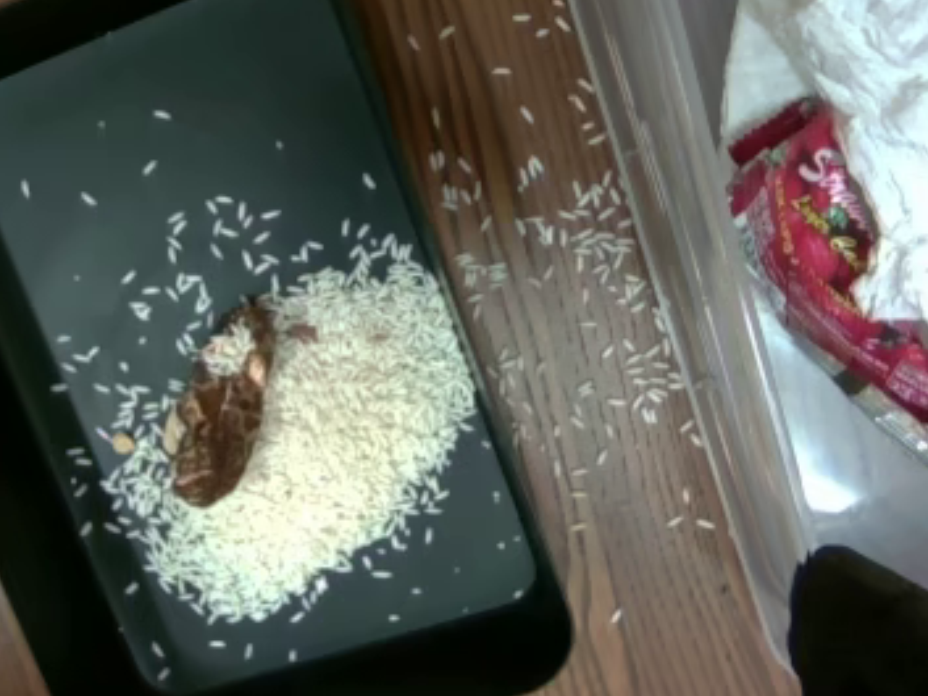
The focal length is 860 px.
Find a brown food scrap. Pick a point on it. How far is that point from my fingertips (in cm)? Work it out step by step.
Where the fingertips would meet: at (382, 581), depth ≈ 9.5 cm
Brown food scrap: at (219, 411), depth ≈ 29.4 cm
Ahead = object depth - fingertip depth = 29.4 - 9.5 = 19.9 cm
Right of the fingertips ≈ -5.8 cm
Down from the fingertips ≈ 1.1 cm
Total distance = √(ahead² + right² + down²) = √(19.9² + (-5.8)² + 1.1²) = 20.8 cm
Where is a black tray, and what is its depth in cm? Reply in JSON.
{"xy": [203, 30], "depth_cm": 29.6}
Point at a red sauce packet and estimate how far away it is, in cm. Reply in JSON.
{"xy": [797, 206], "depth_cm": 26.2}
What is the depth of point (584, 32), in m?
0.286
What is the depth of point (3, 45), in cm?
28.7
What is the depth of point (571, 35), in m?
0.287
